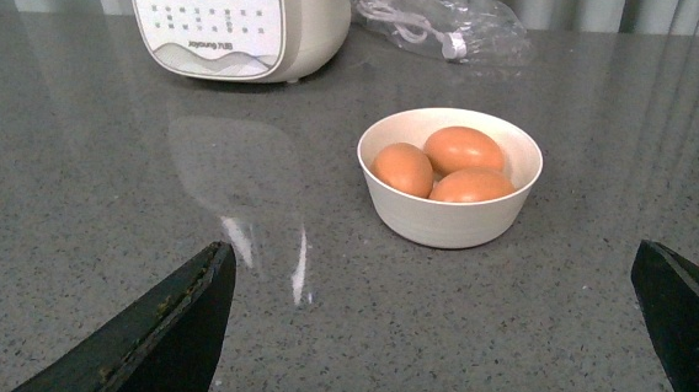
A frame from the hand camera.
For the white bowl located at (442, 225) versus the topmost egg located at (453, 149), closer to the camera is the white bowl.
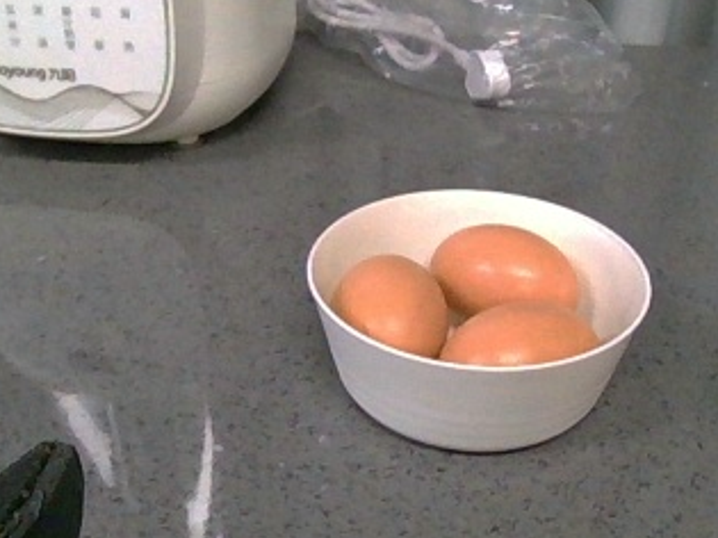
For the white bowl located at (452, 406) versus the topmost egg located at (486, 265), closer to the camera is the white bowl.
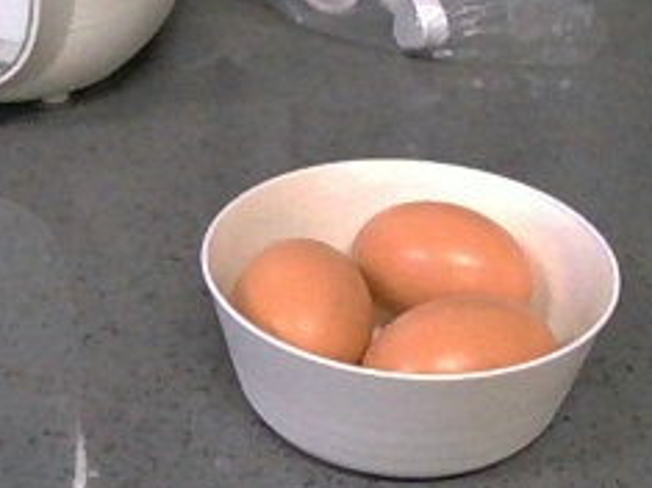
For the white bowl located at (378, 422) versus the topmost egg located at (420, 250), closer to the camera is the white bowl.
